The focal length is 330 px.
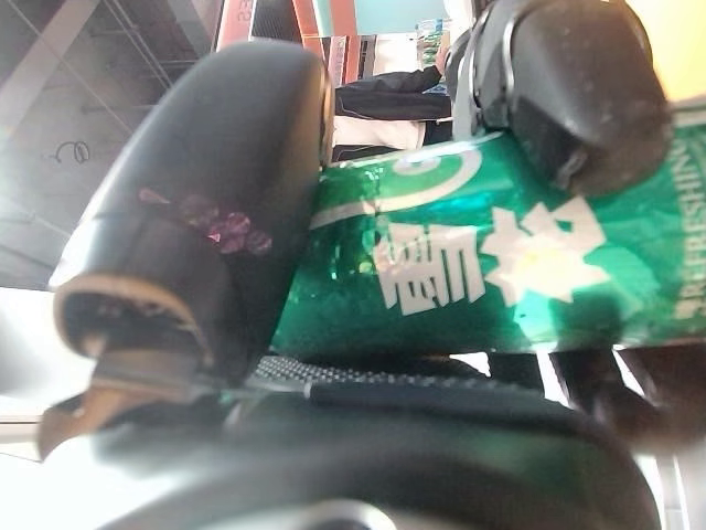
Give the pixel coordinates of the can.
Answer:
(496, 254)

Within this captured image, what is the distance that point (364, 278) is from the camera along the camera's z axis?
0.07m

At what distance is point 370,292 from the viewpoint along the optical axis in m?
0.07

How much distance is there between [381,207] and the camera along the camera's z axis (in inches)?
2.75

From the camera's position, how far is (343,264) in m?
0.07

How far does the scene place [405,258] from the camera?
0.225ft

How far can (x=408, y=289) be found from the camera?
6.9 centimetres

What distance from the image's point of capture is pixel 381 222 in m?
0.07

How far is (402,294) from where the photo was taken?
69mm
